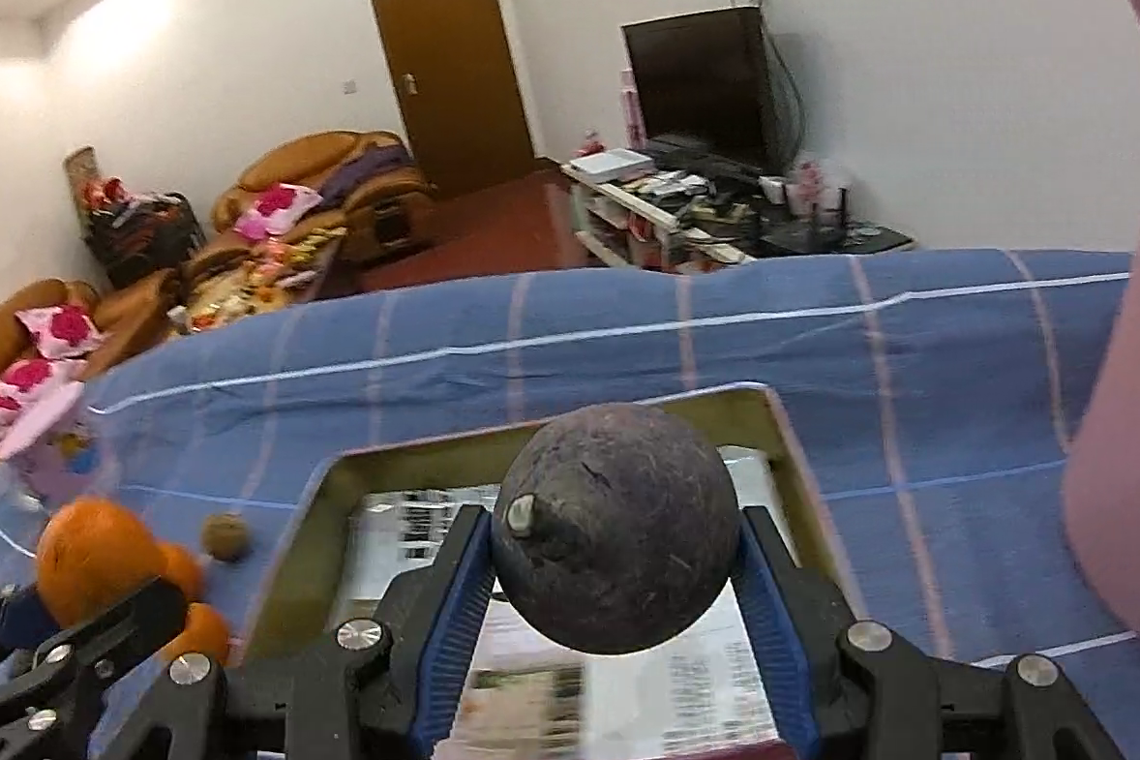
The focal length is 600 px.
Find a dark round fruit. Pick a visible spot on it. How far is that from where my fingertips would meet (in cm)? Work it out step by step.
Where the fingertips would meet: at (613, 531), depth ≈ 12.9 cm
Dark round fruit: at (615, 514), depth ≈ 9.2 cm
Forward = object depth - fingertip depth = 9.2 - 12.9 = -3.7 cm
Right of the fingertips ≈ 0.0 cm
Down from the fingertips ≈ -1.3 cm
Straight-line distance = √(forward² + right² + down²) = √((-3.7)² + 0.0² + (-1.3)²) = 3.9 cm
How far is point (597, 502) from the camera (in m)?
0.093
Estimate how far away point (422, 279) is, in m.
2.906
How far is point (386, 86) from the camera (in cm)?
366.5
